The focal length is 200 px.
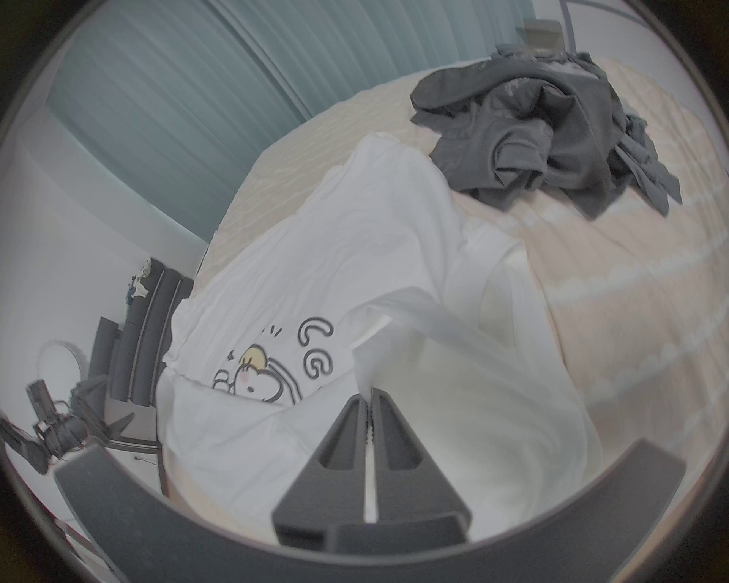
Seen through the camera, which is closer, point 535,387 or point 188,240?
point 535,387

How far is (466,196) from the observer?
0.588 feet

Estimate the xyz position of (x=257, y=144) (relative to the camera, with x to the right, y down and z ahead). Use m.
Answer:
(-0.747, -1.038, 1.071)

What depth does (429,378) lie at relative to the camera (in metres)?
0.13

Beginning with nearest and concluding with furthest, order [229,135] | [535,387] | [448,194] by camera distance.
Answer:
[535,387] < [448,194] < [229,135]

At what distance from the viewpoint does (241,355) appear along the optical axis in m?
0.22

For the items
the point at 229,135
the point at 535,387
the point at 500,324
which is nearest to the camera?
the point at 535,387

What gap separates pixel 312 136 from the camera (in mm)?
559

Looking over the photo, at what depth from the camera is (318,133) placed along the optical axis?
0.55 metres

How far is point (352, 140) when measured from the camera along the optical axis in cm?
38.2

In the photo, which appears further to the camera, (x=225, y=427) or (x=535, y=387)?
(x=225, y=427)

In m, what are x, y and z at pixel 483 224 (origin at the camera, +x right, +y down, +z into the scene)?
(0.092, -0.053, 0.134)

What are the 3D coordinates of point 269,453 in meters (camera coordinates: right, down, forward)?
(-0.089, 0.152, 0.141)

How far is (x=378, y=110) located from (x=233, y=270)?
1.849ft

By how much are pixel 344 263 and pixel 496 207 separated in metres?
0.16

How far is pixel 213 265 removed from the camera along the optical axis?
44.3 cm

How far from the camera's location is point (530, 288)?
0.384ft

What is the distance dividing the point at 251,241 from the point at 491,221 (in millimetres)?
416

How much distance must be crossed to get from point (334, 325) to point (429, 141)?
308 millimetres

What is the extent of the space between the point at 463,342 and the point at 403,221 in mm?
128

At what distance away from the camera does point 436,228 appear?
0.498ft

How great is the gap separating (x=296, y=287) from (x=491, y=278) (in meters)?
0.20

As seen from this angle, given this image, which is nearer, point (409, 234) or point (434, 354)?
point (434, 354)
